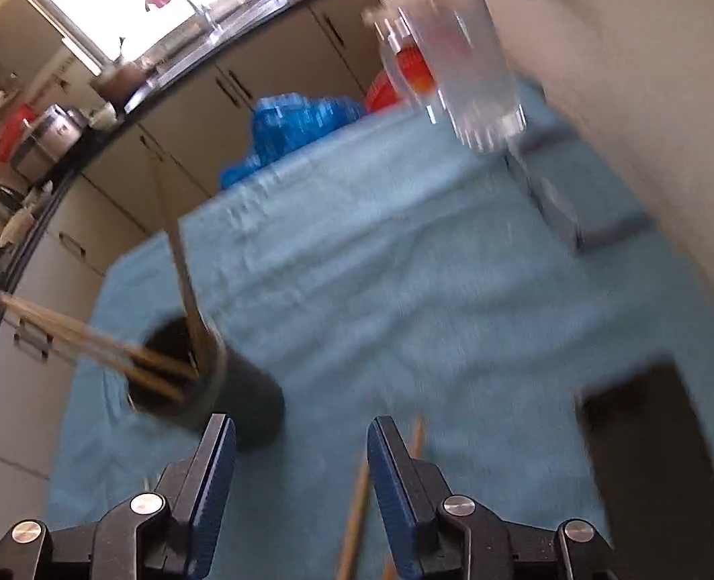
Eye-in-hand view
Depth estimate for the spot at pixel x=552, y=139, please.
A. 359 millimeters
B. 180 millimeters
A

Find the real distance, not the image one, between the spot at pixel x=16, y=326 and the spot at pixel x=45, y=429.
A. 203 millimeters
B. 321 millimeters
B

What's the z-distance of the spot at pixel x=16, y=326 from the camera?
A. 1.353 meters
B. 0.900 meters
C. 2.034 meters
B

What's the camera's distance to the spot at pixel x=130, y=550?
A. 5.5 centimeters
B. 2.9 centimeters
A

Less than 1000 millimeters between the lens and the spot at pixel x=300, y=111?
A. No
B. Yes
B

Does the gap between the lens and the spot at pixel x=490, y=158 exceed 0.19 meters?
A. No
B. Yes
B

